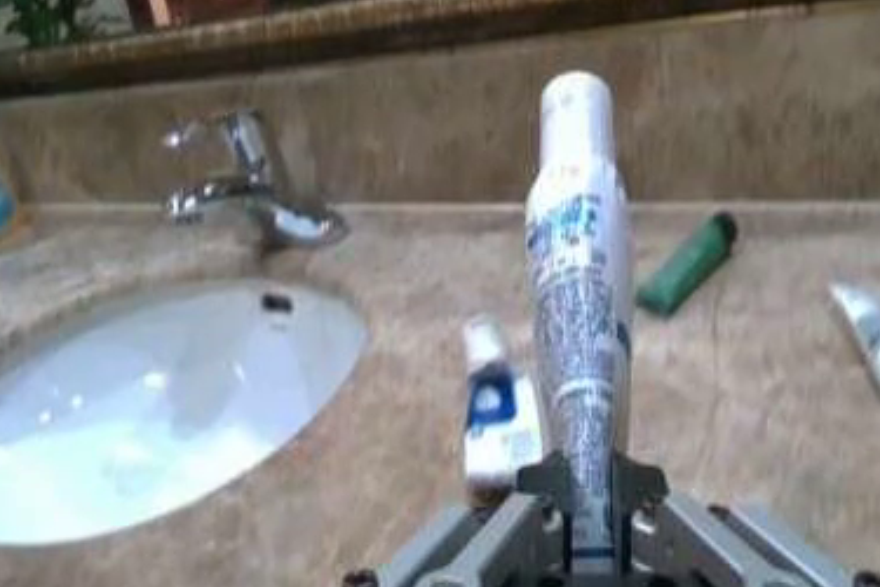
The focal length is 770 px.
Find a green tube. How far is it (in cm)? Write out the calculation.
Location: (700, 254)
Endpoints: (647, 308), (733, 222)
Size in pixels = sqrt((733 - 647)^2 + (308 - 222)^2) = 122 px
Actual size ≈ 9.9 cm
Distance from the camera = focal length * actual size / size in pixels = 770 * 9.9 / 122 = 62.5 cm
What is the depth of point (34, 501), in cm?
60.3
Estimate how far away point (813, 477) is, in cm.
41.7
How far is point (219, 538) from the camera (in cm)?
47.5
